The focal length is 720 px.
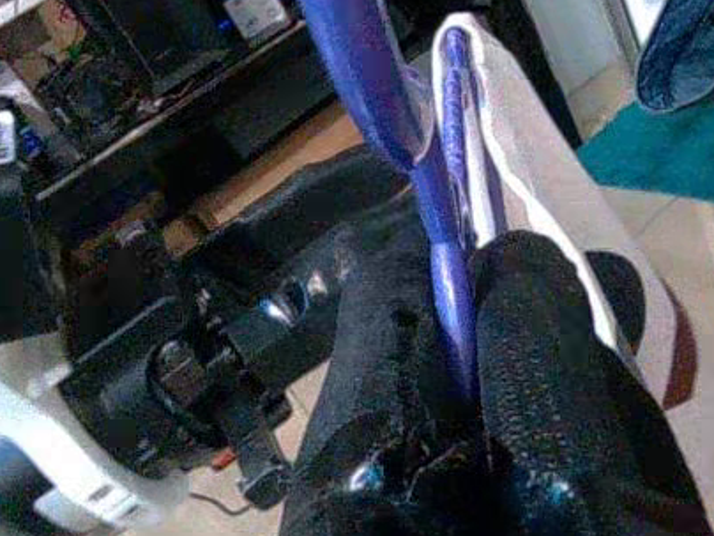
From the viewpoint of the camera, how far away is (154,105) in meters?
1.170

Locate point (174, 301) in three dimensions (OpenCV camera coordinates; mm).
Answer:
(-38, 7, 156)

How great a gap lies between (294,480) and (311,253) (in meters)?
0.108

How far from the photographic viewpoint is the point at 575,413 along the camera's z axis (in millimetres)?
62

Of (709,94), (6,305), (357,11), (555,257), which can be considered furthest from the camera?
(709,94)

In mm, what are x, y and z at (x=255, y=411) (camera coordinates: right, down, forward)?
(-23, 32, 170)

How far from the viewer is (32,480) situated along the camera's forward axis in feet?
0.572

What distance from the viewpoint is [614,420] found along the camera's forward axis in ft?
0.203

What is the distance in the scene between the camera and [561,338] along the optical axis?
2.71 inches

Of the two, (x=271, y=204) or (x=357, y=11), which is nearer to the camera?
(x=357, y=11)

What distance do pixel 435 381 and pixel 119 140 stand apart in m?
1.141

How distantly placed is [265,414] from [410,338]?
0.108 metres

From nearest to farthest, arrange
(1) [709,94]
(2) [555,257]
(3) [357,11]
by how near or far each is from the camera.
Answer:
(3) [357,11]
(2) [555,257]
(1) [709,94]

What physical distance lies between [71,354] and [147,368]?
16 millimetres

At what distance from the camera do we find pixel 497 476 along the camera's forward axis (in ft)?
0.205

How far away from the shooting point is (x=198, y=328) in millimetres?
160

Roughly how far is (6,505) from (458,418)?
150mm

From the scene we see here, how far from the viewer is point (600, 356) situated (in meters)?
0.069

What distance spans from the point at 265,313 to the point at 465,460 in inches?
3.99

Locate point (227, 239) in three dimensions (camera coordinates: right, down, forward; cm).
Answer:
(-3.1, -0.7, 17.8)

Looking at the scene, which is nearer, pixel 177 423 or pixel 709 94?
pixel 177 423

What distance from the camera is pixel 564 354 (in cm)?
6.7
